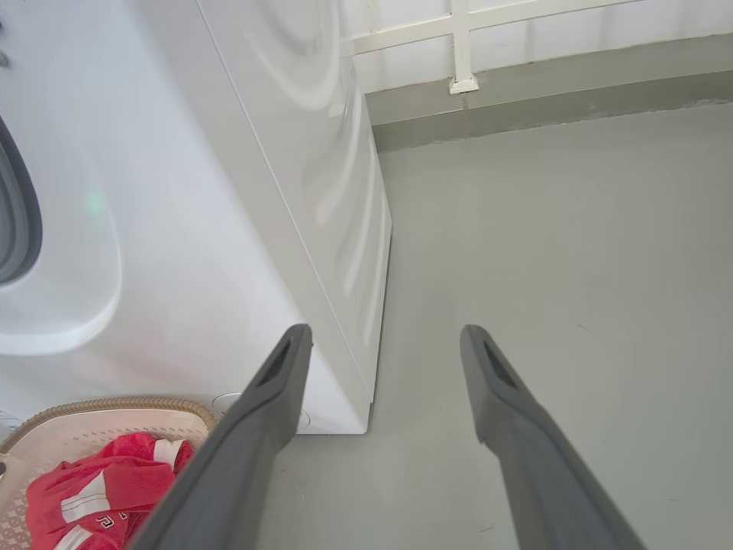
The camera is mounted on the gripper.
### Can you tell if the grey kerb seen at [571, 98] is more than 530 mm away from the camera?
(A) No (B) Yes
B

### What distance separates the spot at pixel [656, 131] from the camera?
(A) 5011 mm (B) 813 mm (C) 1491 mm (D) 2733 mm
B

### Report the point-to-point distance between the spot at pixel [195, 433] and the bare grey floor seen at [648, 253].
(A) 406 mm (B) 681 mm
B

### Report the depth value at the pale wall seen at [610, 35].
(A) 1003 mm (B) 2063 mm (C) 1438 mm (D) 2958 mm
A

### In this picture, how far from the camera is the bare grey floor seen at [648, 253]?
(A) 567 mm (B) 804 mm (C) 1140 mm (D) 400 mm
A

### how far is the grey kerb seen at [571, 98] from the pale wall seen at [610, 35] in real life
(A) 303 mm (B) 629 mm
A

